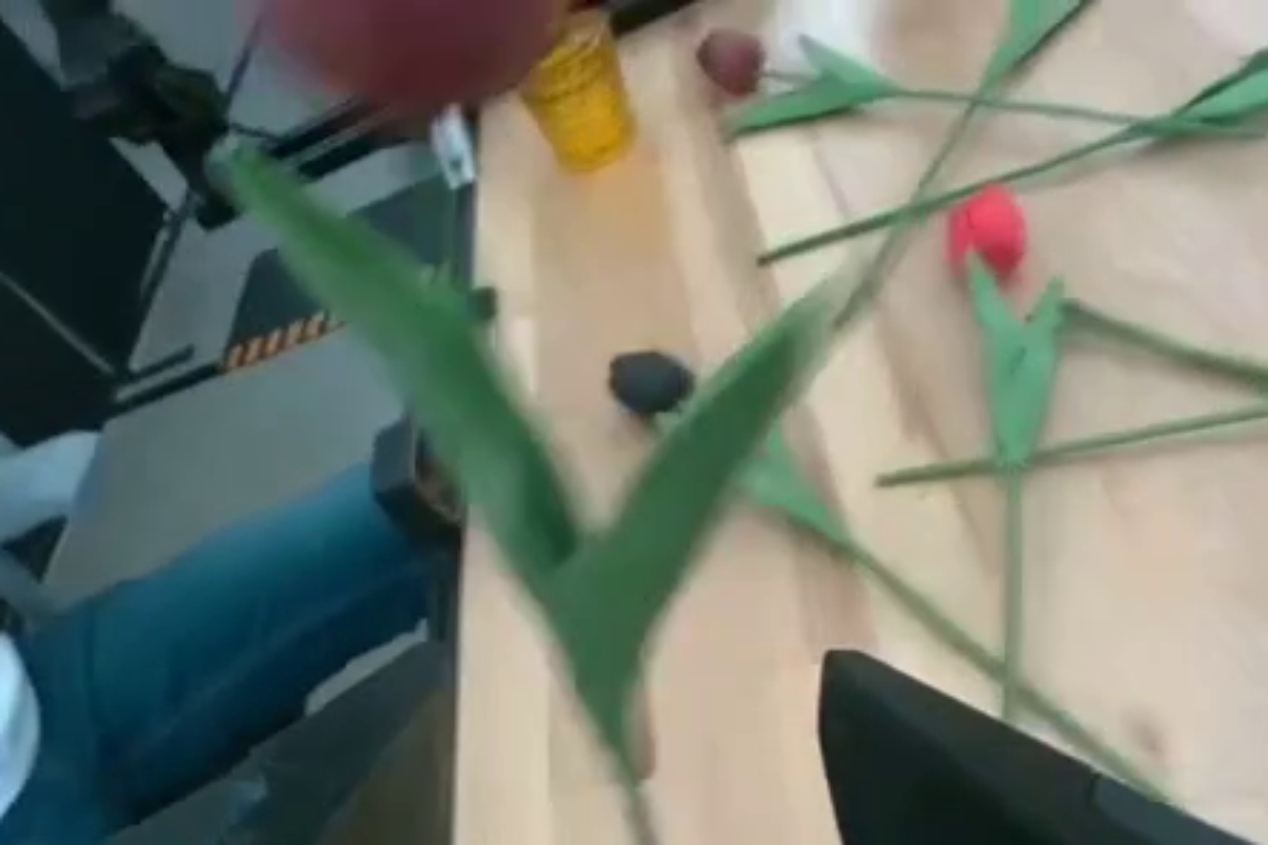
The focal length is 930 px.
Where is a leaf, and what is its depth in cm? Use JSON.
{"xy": [410, 313], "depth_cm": 10.9}
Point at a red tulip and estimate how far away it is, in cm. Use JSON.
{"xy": [988, 227], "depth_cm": 41.3}
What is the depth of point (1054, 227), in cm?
43.3
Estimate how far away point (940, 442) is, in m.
0.40
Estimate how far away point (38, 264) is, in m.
2.49
